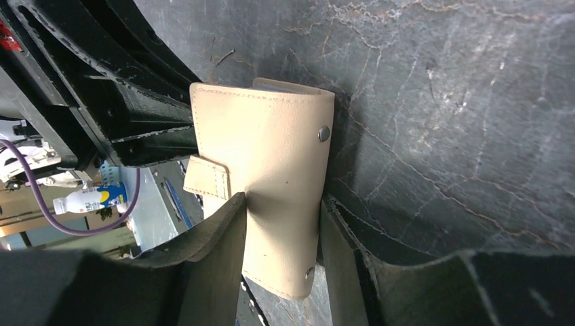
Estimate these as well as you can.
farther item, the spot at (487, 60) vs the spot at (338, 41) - The spot at (338, 41).
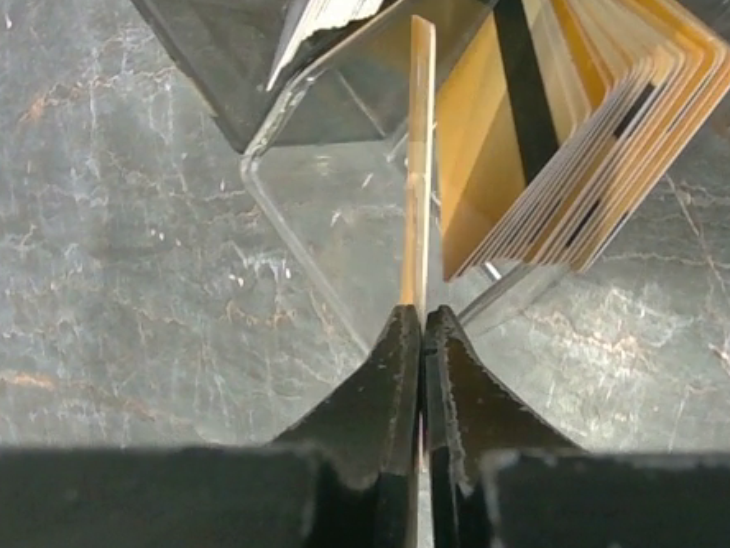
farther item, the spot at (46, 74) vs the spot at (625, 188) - The spot at (46, 74).
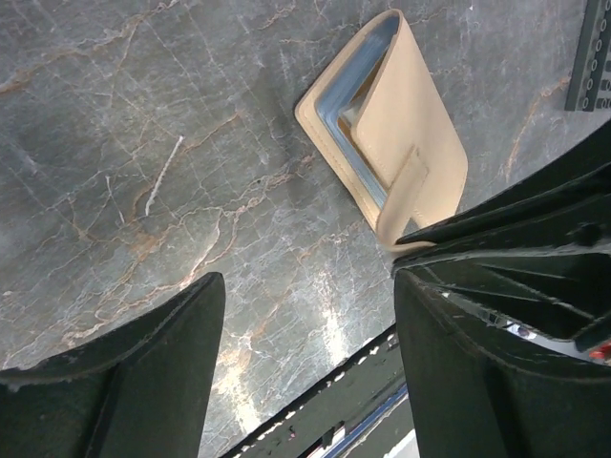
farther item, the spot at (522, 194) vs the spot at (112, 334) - The spot at (522, 194).
